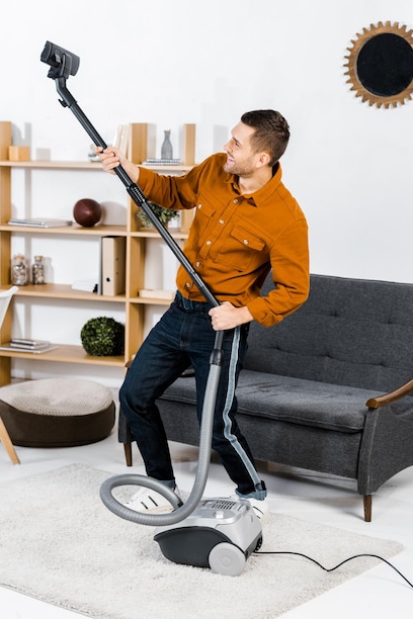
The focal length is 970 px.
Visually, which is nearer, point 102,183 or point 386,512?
point 386,512

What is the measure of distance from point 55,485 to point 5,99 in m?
2.79

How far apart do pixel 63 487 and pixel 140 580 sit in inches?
36.2

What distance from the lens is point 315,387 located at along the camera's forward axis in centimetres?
401

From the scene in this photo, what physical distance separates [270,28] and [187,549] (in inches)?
119

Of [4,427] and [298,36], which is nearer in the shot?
[4,427]

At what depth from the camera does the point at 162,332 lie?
10.4ft

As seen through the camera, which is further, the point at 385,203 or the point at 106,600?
the point at 385,203

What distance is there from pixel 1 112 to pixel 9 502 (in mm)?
2891

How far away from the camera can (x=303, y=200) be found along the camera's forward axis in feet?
16.5

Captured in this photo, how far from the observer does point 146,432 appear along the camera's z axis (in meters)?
3.27

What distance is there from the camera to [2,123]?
17.9 ft

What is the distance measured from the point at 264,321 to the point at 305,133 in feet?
7.41

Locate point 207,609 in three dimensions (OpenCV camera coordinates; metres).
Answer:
(0.00, 0.82, 2.65)

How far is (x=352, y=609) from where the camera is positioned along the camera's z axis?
2701 mm

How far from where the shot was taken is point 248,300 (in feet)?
10.1

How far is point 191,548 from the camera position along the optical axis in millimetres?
2910

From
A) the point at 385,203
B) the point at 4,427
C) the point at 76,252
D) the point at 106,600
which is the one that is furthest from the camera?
the point at 76,252

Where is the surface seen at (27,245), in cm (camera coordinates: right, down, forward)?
(-106, -38, 576)

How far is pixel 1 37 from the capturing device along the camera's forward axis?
221 inches

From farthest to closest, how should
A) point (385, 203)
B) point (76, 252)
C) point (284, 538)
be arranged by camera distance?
point (76, 252)
point (385, 203)
point (284, 538)

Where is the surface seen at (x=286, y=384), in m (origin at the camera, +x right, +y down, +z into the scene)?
(0.34, 0.32, 4.06)

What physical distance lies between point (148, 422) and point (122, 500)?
1.51ft
